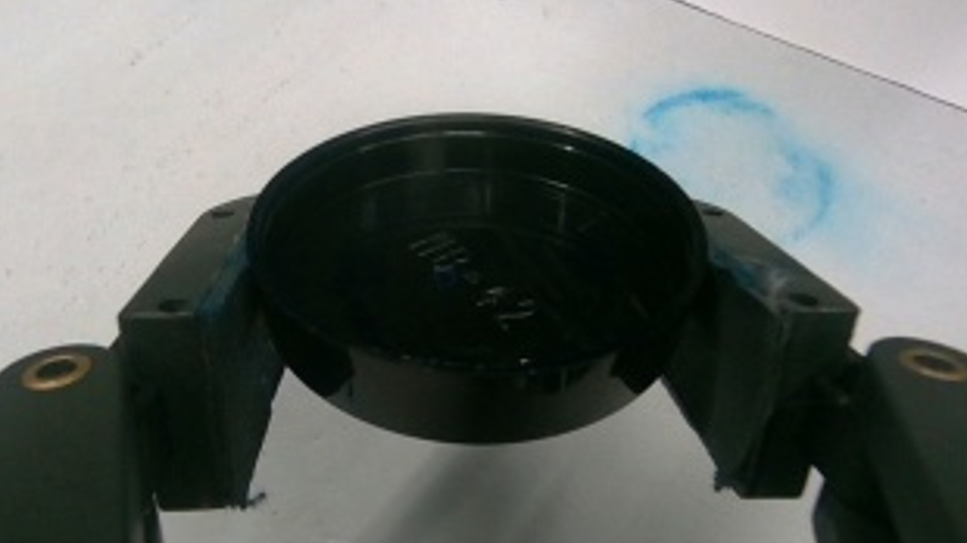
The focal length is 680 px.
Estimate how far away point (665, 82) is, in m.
0.174
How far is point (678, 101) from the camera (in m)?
0.171
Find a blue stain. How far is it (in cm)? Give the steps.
Position in the image: (715, 135)
Endpoints: (650, 109), (836, 203)
Size in the image = √((836 - 650)² + (203 - 109)²) = 208 px
Physical size ≈ 4.8 cm
Depth = focal length × physical size / size in the image = 680 × 4.8 / 208 = 15.7 cm
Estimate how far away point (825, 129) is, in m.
0.161
